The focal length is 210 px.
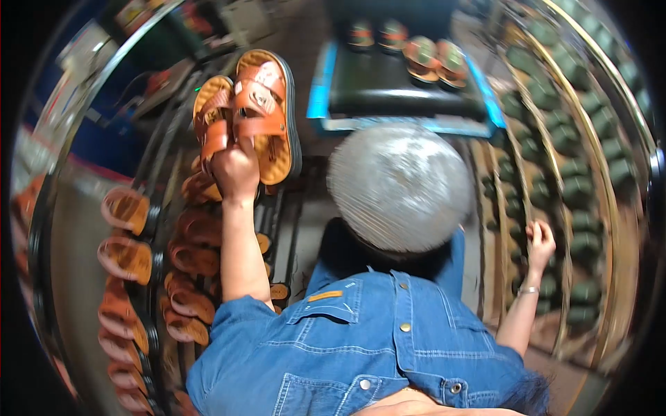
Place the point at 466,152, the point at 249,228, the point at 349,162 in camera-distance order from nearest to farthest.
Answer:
1. the point at 249,228
2. the point at 349,162
3. the point at 466,152

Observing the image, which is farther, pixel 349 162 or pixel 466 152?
pixel 466 152

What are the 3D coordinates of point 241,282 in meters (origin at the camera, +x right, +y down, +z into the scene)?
(-0.170, 0.139, 0.329)

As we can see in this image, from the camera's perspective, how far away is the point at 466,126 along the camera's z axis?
21.96 inches

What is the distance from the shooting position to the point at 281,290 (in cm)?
100.4

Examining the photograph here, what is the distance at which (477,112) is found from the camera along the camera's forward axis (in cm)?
53.6

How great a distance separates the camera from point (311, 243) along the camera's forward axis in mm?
1171

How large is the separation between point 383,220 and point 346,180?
13.4 cm

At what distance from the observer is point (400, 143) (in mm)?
533

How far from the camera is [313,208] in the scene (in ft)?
3.859

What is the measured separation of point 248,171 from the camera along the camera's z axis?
30.7 centimetres

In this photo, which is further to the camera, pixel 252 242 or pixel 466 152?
pixel 466 152

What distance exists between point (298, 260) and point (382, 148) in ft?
2.817

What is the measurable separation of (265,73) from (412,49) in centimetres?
59.3

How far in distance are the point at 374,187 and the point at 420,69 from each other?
43.3cm

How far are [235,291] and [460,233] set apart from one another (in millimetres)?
644

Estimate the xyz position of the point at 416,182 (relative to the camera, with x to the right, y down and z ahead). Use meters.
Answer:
(0.187, -0.051, 0.491)

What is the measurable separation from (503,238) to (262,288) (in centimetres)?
95.3

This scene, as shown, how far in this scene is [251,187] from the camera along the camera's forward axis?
0.322 metres

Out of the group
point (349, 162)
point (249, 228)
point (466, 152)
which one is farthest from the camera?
point (466, 152)

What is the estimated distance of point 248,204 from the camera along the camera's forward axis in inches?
12.84

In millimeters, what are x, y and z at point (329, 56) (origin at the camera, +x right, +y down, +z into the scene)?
(-33, -549, 662)
